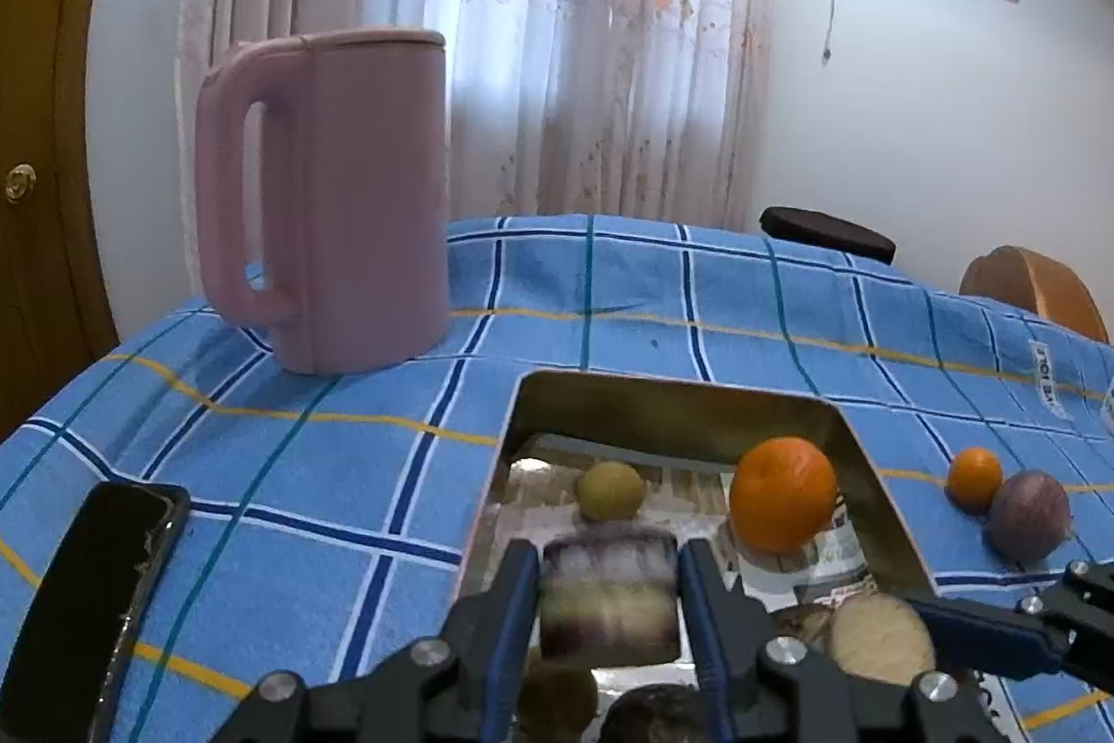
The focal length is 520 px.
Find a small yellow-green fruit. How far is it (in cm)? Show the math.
Position in the image: (612, 491)
Opposite edges: (575, 492), (647, 492)
Size in pixels = 647 - 575 = 72 px
True size ≈ 3.0 cm
Distance = focal length · true size / size in pixels = 520 · 3.0 / 72 = 21.7 cm
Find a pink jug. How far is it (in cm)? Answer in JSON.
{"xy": [328, 203], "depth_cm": 24.2}
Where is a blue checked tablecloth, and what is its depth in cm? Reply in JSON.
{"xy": [286, 464], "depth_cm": 21.6}
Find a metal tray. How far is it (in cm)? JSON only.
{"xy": [674, 401], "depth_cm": 23.3}
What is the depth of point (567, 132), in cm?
123.1
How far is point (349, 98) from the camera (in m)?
0.21
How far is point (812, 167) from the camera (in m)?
2.19
